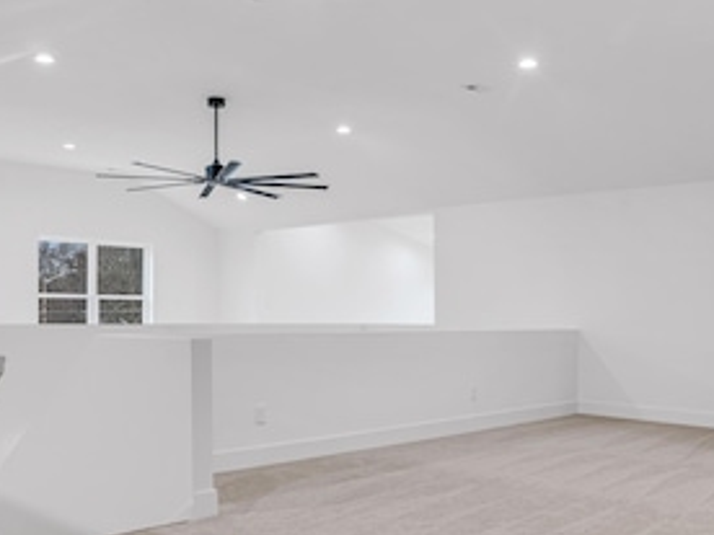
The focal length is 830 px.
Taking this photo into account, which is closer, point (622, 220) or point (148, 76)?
point (148, 76)

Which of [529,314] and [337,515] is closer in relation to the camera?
[337,515]

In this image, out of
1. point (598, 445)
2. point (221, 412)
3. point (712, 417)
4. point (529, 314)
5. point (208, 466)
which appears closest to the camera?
point (208, 466)

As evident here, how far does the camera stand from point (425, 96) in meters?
7.47

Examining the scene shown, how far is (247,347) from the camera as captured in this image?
18.5 feet

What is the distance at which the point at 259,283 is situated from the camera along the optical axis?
41.5 ft

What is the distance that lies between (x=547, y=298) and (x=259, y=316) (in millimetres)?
4872

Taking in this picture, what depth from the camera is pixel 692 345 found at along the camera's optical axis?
8206mm

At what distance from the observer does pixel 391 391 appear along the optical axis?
663 cm

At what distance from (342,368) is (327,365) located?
6.5 inches

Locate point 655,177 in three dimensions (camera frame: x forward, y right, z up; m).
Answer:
(8.38, 2.92, 0.86)

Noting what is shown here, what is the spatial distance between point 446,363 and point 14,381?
3618 mm

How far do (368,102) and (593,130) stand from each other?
2.05 metres

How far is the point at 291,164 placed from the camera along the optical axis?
993 centimetres

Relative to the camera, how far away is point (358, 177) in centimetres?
994

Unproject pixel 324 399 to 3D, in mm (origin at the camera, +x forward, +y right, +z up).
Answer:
(6066, -242, -983)

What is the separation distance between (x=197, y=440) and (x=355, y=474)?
149 centimetres

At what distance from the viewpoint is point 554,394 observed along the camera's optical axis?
338 inches

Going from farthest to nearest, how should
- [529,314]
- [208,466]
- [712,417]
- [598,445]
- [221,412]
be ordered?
[529,314], [712,417], [598,445], [221,412], [208,466]

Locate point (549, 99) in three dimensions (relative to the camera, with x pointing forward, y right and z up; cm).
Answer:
(729, 163, 140)

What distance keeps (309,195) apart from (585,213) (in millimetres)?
3701

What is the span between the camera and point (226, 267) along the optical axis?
1298 cm
